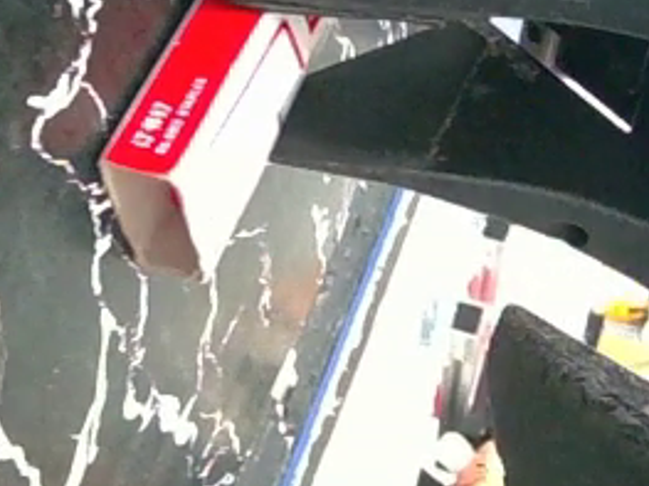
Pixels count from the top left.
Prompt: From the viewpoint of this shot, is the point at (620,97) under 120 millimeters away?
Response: No.

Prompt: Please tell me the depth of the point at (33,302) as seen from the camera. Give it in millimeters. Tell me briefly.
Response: Along the camera's viewing axis, the point at (33,302) is 164 millimeters out.

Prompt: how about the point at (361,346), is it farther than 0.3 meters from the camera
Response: Yes.

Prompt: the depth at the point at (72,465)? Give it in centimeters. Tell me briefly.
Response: In camera coordinates, the point at (72,465) has a depth of 19.8 centimeters.

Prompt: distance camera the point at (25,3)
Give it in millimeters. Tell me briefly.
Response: The point at (25,3) is at a depth of 138 millimeters.

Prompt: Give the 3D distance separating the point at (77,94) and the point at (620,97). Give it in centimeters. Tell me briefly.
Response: As the crow flies, the point at (77,94) to the point at (620,97) is 12.4 centimeters.

